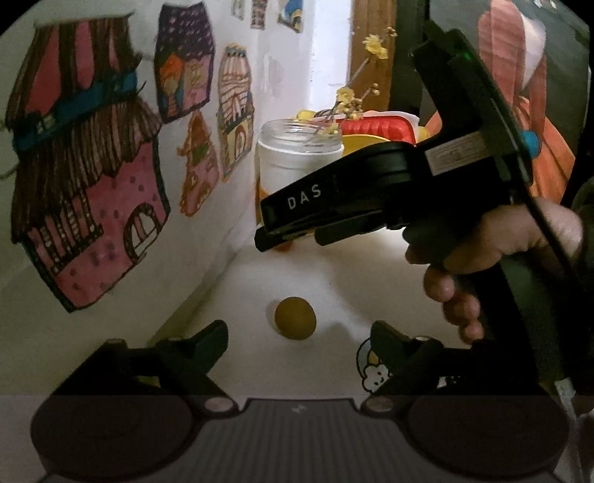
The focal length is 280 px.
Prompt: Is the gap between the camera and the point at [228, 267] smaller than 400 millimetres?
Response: Yes.

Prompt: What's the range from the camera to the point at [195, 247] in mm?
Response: 161 millimetres.

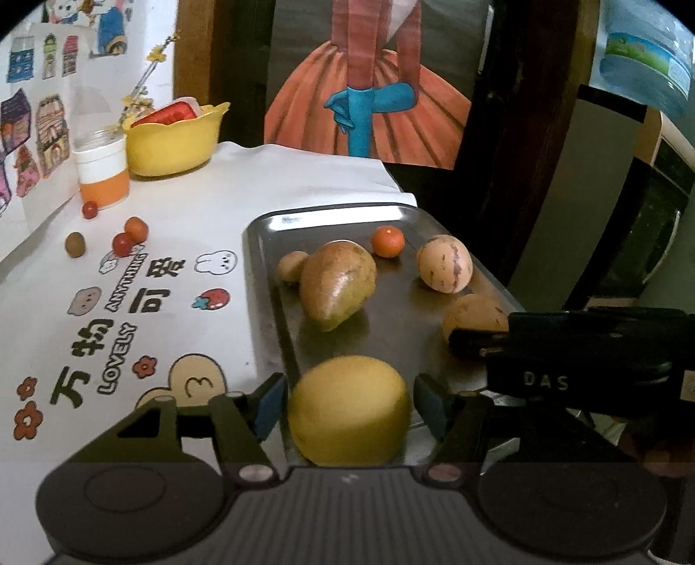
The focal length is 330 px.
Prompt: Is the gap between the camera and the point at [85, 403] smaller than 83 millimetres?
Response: No.

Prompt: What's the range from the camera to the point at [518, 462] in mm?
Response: 56 millimetres.

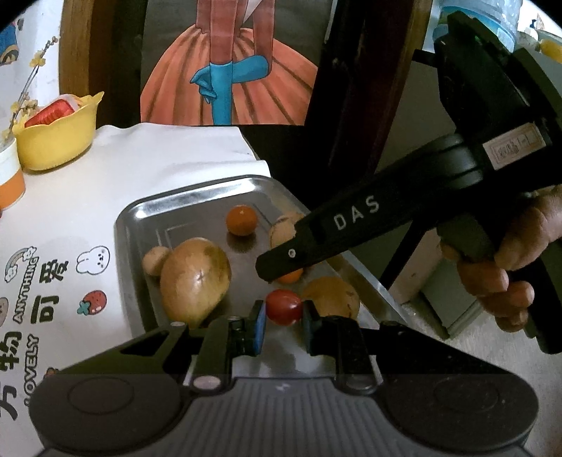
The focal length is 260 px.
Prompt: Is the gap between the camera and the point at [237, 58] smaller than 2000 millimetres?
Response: Yes.

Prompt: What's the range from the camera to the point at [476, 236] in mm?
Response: 101 millimetres.

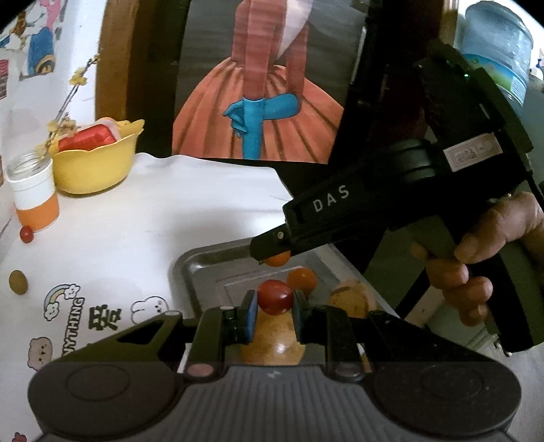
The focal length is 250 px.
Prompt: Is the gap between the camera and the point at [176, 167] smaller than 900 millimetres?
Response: Yes.

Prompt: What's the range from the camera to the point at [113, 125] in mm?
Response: 323 millimetres.

